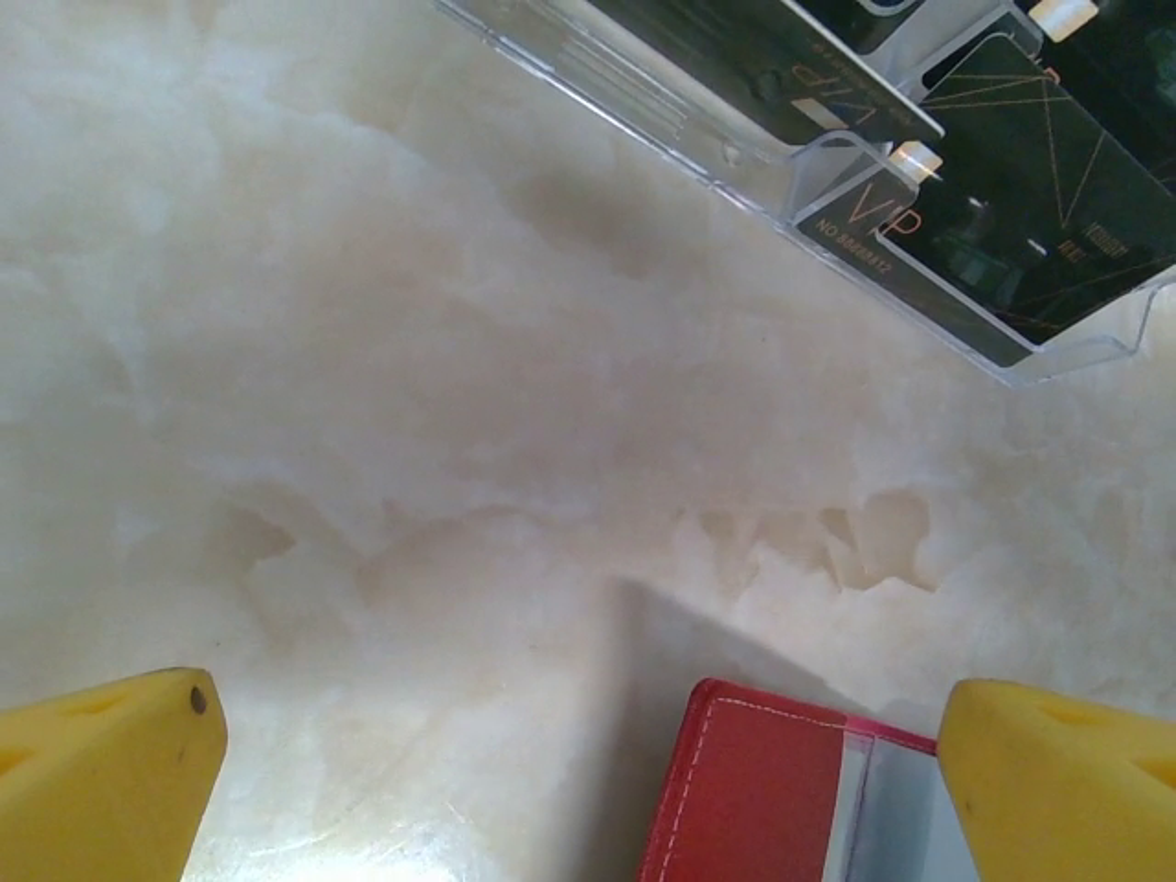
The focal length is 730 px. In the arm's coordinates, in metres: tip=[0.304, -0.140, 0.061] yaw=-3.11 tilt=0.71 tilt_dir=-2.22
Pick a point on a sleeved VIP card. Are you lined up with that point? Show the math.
Sleeved VIP card: pixel (1039, 219)
Spot straight below the gripper: (458, 646)
Error right in the image ≈ 0.127 m
Error up in the image ≈ 0.094 m
Image right, in the arm's axes = (cos(yaw), sin(yaw)) = (cos(-3.11), sin(-3.11)) = (-1.000, -0.032)
Image up, in the arm's axes = (-sin(yaw), cos(yaw)) = (0.032, -1.000)
Move = error right × image right + error up × image up = 0.127 × (-1.000, -0.032) + 0.094 × (0.032, -1.000) = (-0.124, -0.098) m
New position = tip + move = (0.304, -0.140) + (-0.124, -0.098) = (0.180, -0.238) m
Distance to move = √((-0.124)² + (-0.098)²) = 0.158 m
Lined up (within 0.02 m)? 0.158 ≥ 0.02, so no
